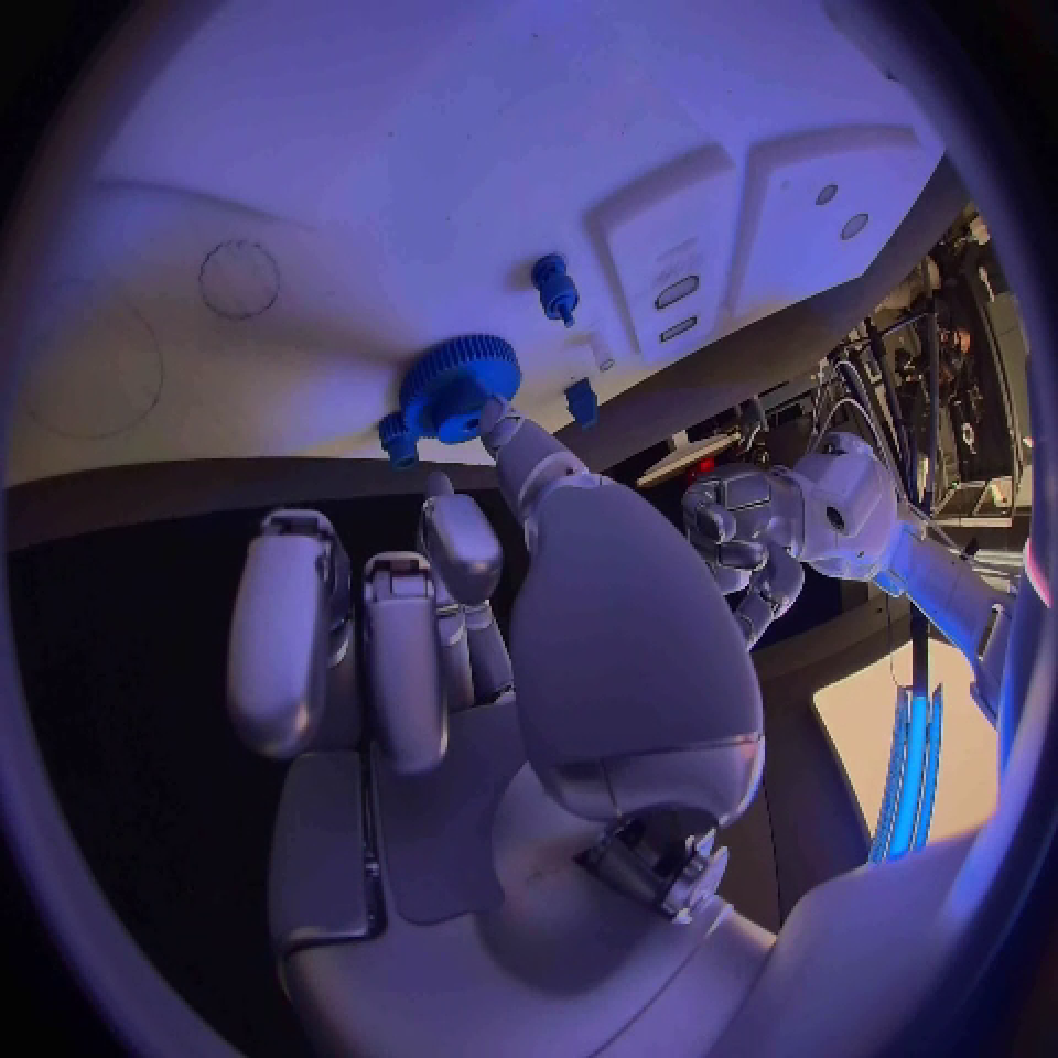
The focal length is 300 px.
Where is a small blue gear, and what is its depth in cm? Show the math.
Pixel: (446, 395)
Edge pixels: (414, 434), (500, 339)
Apparent size = sqrt((500 - 414)**2 + (434 - 339)**2) = 128 px
Physical size ~ 5.8 cm
Depth = focal length * physical size / apparent size = 300 * 5.8 / 128 = 13.6 cm
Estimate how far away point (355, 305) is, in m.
0.08
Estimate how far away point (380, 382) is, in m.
0.12
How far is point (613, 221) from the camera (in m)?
0.08
